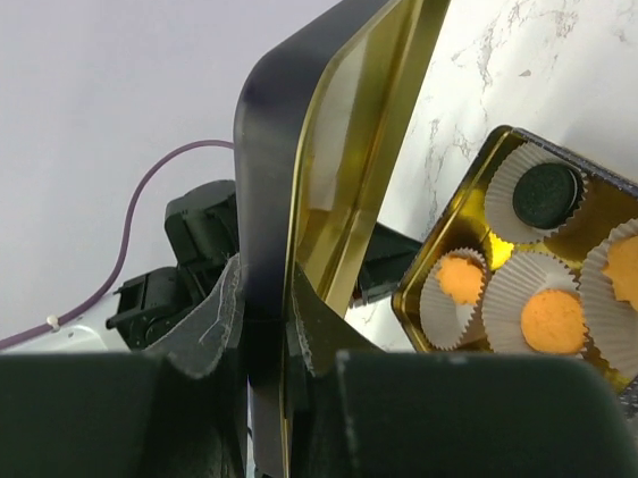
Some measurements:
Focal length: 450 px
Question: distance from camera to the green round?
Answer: 29.5 cm

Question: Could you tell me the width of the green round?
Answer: 4.4 cm

